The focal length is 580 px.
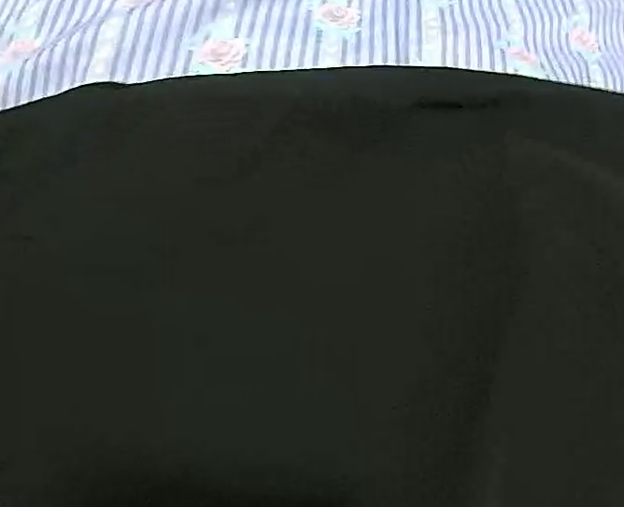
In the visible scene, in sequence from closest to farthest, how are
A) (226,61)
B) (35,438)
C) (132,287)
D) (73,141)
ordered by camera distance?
1. (35,438)
2. (132,287)
3. (73,141)
4. (226,61)

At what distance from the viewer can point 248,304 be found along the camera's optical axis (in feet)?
0.633

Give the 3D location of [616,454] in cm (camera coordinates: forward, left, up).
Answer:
(18.0, -11.4, -6.5)

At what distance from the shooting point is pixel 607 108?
0.265 m

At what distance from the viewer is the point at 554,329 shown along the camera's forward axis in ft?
0.669

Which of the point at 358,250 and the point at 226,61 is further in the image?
the point at 226,61

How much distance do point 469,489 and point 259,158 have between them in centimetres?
14.2

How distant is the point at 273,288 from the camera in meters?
0.198

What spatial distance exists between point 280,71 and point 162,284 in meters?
0.114

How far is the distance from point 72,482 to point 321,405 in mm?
82

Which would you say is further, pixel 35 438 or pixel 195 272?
pixel 195 272

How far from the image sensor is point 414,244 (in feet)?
0.705

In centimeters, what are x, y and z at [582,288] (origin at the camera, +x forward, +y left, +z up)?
(21.4, -10.9, -0.9)

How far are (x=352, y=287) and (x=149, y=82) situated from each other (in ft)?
0.407

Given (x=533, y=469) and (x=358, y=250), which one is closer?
(x=533, y=469)

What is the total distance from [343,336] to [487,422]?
0.187 ft

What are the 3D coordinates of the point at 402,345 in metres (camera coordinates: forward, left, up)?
(0.193, -0.031, -0.030)

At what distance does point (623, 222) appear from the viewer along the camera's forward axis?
0.762 feet

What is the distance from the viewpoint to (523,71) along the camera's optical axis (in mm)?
283

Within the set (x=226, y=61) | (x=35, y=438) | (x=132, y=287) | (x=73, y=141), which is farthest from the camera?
(x=226, y=61)

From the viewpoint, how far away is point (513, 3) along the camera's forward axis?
0.313 meters

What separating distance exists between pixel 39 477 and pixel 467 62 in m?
0.265

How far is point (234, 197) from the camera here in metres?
0.213
